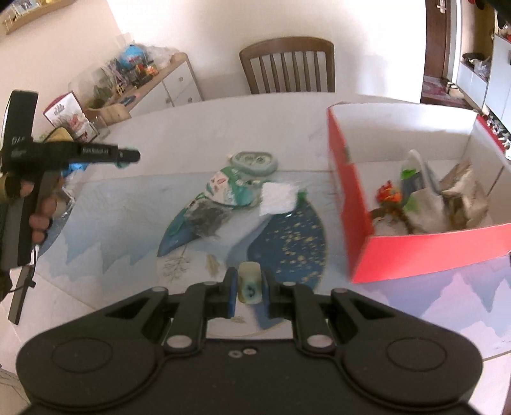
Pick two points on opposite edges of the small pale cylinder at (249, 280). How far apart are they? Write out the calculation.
Real span ≈ 2.6 cm
Edges: (249, 261), (250, 304)
Apparent span = √((250 - 249)² + (304 - 261)²) = 43 px
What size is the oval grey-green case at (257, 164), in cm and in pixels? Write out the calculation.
Real span ≈ 8.6 cm
Edges: (229, 164), (278, 164)
Apparent span = 278 - 229 = 49 px
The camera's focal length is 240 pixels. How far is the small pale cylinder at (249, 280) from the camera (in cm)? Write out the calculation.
Depth = focal length · real span / apparent span = 240 · 2.6 / 43 = 14.5 cm
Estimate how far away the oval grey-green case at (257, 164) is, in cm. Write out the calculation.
Depth = focal length · real span / apparent span = 240 · 8.6 / 49 = 42.1 cm
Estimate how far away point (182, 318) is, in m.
0.068
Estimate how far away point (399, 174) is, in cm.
32.4
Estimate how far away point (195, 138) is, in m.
0.514
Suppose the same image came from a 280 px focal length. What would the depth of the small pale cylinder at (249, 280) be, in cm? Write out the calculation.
Depth = focal length · real span / apparent span = 280 · 2.6 / 43 = 16.9 cm
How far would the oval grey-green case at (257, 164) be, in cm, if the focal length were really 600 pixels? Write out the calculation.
Depth = focal length · real span / apparent span = 600 · 8.6 / 49 = 105.3 cm
